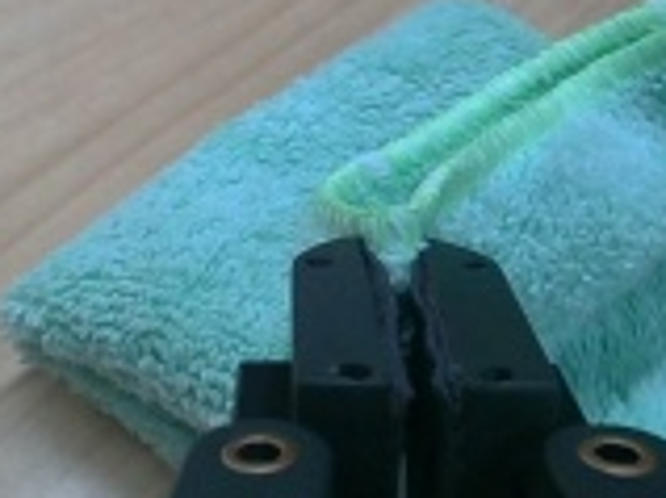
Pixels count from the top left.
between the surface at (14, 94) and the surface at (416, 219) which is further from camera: The surface at (14, 94).
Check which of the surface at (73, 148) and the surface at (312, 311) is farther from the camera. The surface at (73, 148).
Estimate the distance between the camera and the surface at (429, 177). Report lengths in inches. About 4.8 inches.
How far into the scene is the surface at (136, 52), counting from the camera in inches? About 9.2 inches.
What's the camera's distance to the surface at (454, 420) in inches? About 3.1 inches.
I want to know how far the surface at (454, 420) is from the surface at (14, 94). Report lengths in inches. About 6.8 inches.
